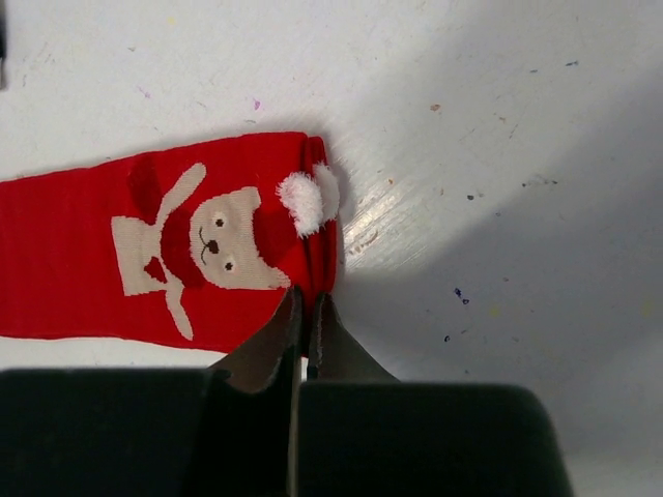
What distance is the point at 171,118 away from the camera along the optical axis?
6.69 inches

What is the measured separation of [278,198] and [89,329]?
12.1 centimetres

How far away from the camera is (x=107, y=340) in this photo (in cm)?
20.1

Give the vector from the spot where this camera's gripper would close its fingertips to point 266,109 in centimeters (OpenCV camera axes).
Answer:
(-1.8, -7.1, 0.4)

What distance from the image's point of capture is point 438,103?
0.130 m

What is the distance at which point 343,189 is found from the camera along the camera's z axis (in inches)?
5.76

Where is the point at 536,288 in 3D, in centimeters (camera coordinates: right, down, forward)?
(6.5, 1.2, 12.8)

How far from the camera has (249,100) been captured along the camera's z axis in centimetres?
15.5

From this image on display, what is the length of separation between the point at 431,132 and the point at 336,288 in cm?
6.5

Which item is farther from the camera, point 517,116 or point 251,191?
point 251,191

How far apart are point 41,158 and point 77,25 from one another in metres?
0.067

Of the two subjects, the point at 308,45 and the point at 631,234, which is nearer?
the point at 631,234

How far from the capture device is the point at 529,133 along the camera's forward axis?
122mm

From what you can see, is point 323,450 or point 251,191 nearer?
point 323,450

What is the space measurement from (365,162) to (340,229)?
0.084 ft

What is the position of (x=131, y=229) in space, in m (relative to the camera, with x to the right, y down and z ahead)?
(-0.082, -0.009, 0.167)

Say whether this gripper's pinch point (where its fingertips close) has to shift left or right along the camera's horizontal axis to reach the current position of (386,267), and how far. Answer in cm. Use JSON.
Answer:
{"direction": "right", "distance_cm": 2.6}

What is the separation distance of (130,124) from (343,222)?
10.9cm

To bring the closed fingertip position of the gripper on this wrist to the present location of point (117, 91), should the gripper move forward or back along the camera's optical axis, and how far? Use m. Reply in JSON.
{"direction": "forward", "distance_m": 0.029}

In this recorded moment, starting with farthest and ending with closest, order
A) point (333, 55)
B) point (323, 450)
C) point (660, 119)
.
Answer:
1. point (333, 55)
2. point (660, 119)
3. point (323, 450)

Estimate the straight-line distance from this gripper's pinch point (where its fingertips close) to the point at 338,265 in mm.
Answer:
15

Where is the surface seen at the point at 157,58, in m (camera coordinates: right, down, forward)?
(-0.072, -0.081, 0.168)

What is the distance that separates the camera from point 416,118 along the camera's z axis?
133mm

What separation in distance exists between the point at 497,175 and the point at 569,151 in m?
0.021

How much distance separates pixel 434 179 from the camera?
0.134 meters

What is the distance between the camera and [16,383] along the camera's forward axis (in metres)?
0.034

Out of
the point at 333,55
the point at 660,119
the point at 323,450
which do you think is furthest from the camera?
the point at 333,55
